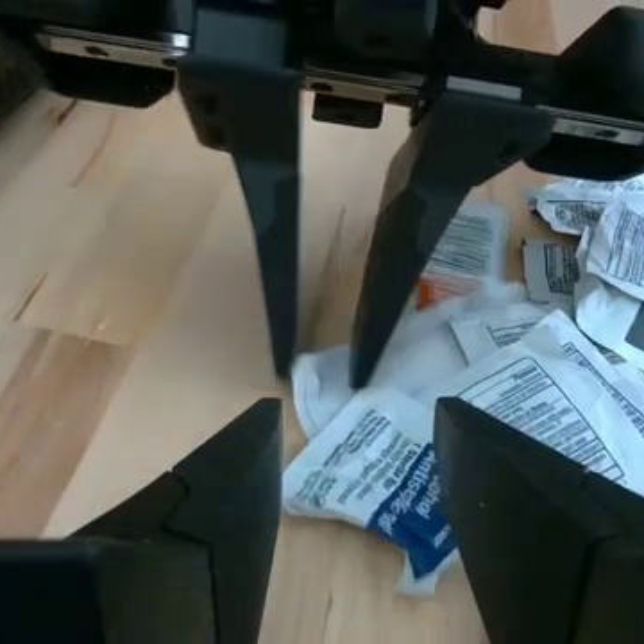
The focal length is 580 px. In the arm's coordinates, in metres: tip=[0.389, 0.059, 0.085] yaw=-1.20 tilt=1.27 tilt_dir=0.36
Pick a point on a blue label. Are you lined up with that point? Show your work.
Blue label: pixel (406, 519)
Where the gripper would land if lowered straight down: (352, 529)
Error right in the image ≈ 0.012 m
Error up in the image ≈ 0.002 m
Image right, in the arm's axes = (cos(yaw), sin(yaw)) = (cos(-1.20), sin(-1.20)) = (0.362, -0.932)
Image up, in the arm's axes = (-sin(yaw), cos(yaw)) = (0.932, 0.362)
Move = error right × image right + error up × image up = 0.012 × (0.362, -0.932) + 0.002 × (0.932, 0.362) = (0.006, -0.010) m
Goal = tip + move = (0.389, 0.059) + (0.006, -0.010) = (0.395, 0.049) m
Distance to move = √(0.006² + (-0.010)²) = 0.012 m
Lined up (within 0.02 m)? 0.012 < 0.02, so yes
